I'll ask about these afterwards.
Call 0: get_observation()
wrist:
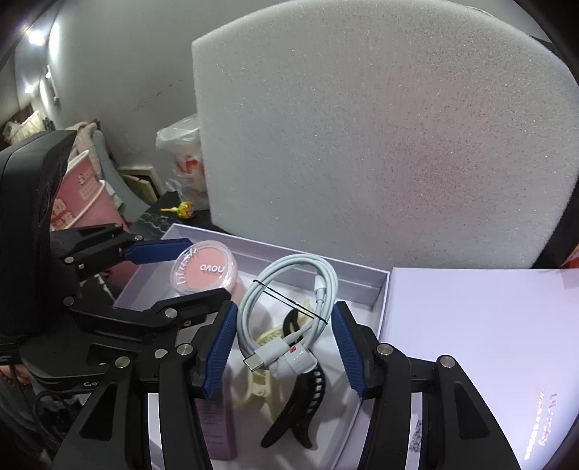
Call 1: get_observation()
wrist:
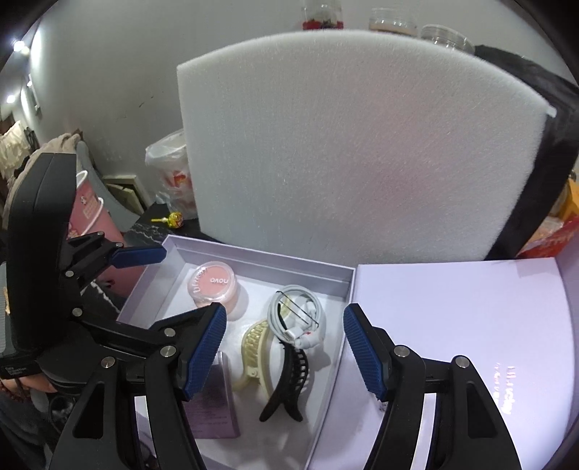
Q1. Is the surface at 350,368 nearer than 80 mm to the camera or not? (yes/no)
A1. No.

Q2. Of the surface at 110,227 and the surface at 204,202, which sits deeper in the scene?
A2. The surface at 204,202.

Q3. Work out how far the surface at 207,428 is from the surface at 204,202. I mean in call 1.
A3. 265 mm.

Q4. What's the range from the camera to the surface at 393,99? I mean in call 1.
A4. 105 mm.

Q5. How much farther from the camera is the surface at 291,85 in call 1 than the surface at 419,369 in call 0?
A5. 70 mm.

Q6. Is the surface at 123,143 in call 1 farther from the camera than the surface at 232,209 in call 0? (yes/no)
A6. Yes.

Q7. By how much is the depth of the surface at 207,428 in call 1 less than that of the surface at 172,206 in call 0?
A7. 205 mm.

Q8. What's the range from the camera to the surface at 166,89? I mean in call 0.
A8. 422 mm.

